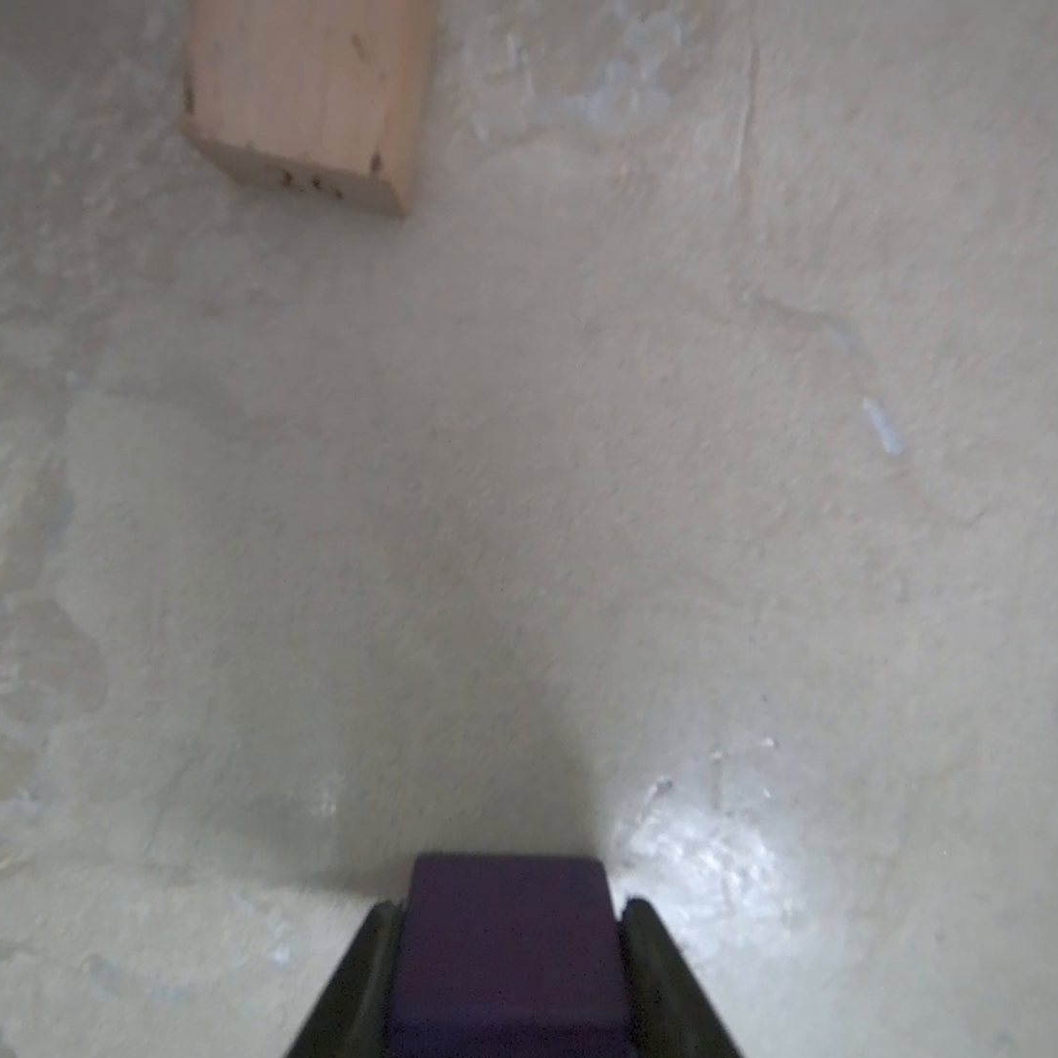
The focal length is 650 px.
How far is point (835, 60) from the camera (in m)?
0.085
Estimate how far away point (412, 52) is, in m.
0.075
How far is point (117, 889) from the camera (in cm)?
10.6
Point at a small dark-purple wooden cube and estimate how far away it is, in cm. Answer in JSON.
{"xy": [509, 1049], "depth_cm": 7.6}
